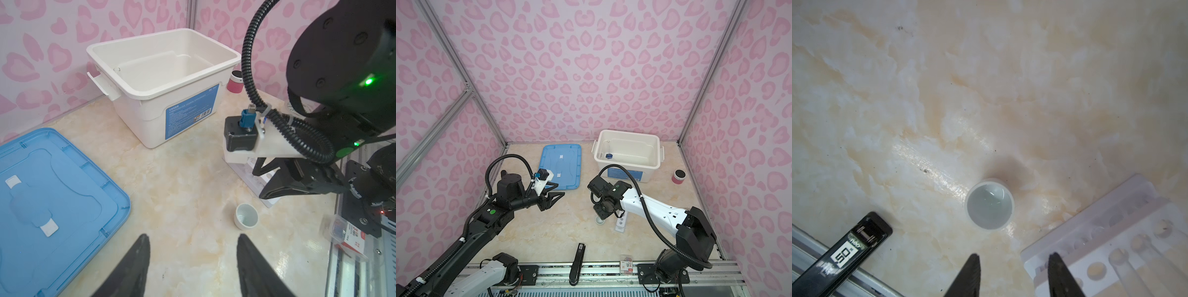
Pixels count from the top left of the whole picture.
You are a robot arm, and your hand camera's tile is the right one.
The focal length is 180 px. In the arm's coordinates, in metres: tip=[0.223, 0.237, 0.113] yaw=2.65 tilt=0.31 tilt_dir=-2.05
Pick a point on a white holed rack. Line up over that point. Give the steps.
White holed rack: at (1102, 251)
Where the gripper would land: (1011, 208)
Gap right in the picture: about 0.079 m
Gap up in the picture: about -0.031 m
Picture right, in the arm's axes = (cos(yaw), sin(yaw)) = (cos(2.65), sin(2.65)) = (-0.882, 0.472)
Picture up, in the arm's axes = (-sin(yaw), cos(yaw)) = (-0.472, -0.882)
Move = gap right * picture right + gap up * picture up = 0.079 * (-0.882, 0.472) + (-0.031) * (-0.472, -0.882) = (-0.055, 0.065) m
Target = tip + move = (0.223, 0.237) + (-0.055, 0.065) = (0.168, 0.302) m
Length of the move = sqrt((-0.055)^2 + 0.065^2) = 0.085 m
Lined up before the move (within 0.02 m)? 0.085 >= 0.02, so no
